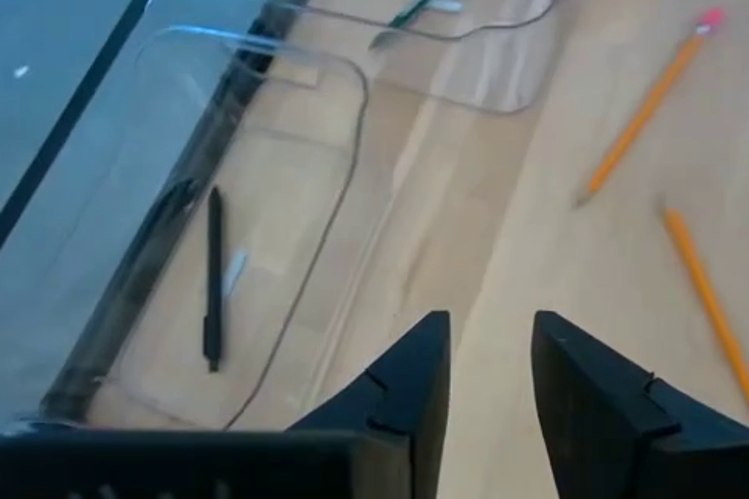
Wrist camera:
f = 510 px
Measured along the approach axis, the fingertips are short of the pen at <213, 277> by 10 in.
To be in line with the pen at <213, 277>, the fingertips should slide 7 in left.
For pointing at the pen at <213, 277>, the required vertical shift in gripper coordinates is down.
